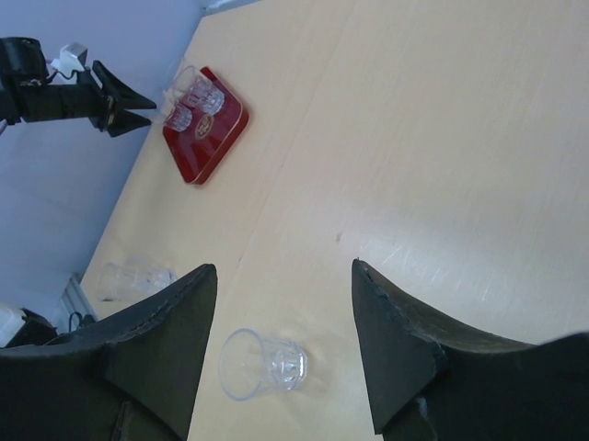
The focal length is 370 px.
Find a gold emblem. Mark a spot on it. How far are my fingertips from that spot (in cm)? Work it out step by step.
Where the fingertips would meet: at (283, 270), depth ≈ 14.9 cm
Gold emblem: at (205, 124), depth ≈ 67.6 cm
Forward = object depth - fingertip depth = 67.6 - 14.9 = 52.7 cm
Right of the fingertips ≈ -16.3 cm
Down from the fingertips ≈ -20.3 cm
Distance = sqrt(forward^2 + right^2 + down^2) = sqrt(52.7^2 + (-16.3)^2 + (-20.3)^2) = 58.8 cm
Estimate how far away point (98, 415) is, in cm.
6.2
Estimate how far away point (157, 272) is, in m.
0.612
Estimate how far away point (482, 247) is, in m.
0.294
